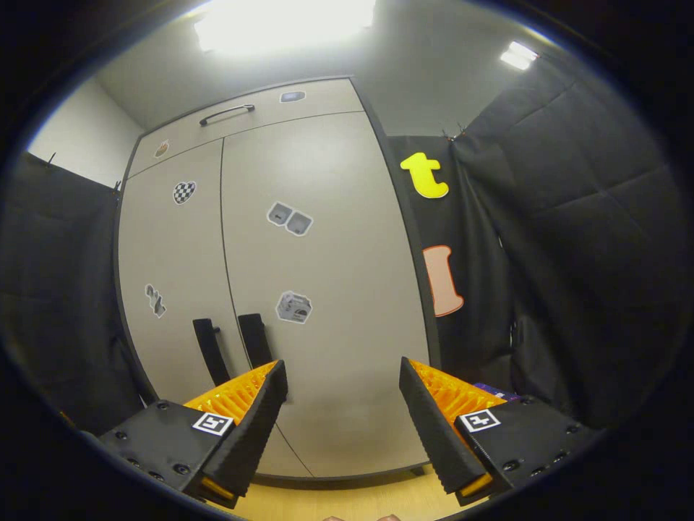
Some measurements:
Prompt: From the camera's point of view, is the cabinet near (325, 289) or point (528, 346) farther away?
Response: point (528, 346)

